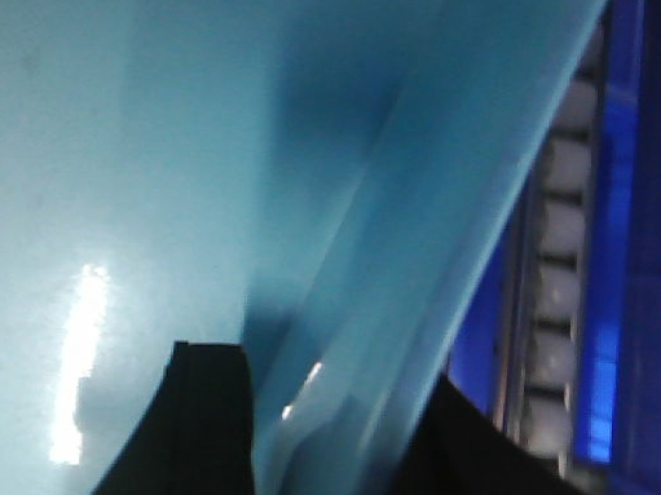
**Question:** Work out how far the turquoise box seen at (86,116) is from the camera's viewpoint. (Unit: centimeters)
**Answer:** Depth: 18.6 centimeters.

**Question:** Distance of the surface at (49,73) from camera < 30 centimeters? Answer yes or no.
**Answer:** Yes

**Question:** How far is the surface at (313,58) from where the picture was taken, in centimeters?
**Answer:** Around 19.8 centimeters.

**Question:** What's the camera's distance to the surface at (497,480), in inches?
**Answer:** The surface at (497,480) sits about 3.1 inches away.

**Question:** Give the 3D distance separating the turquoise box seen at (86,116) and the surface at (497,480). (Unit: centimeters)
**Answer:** I get 15.6 centimeters.

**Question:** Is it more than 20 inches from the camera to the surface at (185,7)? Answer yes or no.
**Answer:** No

